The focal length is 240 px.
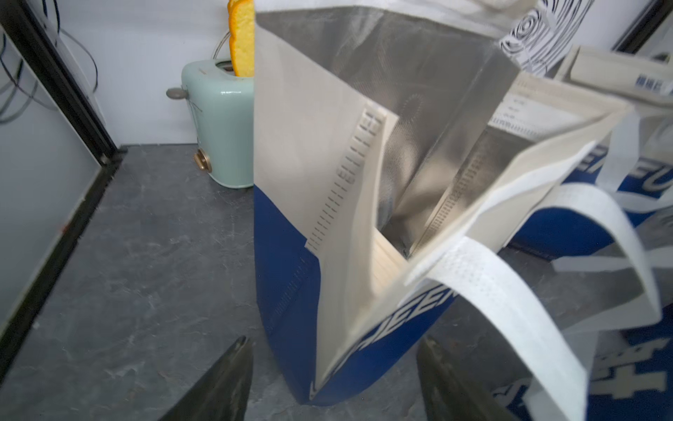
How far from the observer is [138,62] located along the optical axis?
0.409m

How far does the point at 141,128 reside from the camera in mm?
476

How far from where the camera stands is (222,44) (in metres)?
0.418

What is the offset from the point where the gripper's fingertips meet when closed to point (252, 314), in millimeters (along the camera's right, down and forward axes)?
(-101, 67, 196)

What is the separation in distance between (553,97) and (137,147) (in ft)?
1.989

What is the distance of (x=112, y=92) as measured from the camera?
16.86 inches

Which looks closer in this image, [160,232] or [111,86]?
[160,232]

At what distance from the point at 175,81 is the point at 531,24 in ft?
2.505

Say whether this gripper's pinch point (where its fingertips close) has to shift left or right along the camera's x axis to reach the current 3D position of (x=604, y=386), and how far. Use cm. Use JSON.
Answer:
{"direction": "right", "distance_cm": 15.9}

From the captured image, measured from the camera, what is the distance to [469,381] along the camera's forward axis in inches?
2.71

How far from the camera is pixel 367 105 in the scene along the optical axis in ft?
0.247

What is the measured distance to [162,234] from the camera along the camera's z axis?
0.344 meters

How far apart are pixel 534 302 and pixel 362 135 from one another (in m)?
0.084

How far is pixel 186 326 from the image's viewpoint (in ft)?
0.895

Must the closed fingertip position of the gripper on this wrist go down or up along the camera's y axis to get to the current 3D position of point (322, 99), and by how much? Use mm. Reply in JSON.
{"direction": "up", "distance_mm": 89}

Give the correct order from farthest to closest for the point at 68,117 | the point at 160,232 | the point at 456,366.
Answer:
the point at 68,117
the point at 160,232
the point at 456,366

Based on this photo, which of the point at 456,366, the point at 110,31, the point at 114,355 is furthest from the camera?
the point at 110,31

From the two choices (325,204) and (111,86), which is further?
(111,86)

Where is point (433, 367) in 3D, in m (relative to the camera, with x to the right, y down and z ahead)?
(0.035, 0.051, 0.083)

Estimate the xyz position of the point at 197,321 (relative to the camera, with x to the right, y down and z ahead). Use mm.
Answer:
(-162, 120, 278)

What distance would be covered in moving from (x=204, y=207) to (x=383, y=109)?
38.8 cm

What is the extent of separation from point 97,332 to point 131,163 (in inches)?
11.36

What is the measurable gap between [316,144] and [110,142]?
587mm

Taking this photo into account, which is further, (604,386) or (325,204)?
(604,386)

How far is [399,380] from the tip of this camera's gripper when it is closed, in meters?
0.226

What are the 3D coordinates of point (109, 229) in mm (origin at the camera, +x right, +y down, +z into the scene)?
(-324, 23, 339)

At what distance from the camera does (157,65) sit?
0.418 m
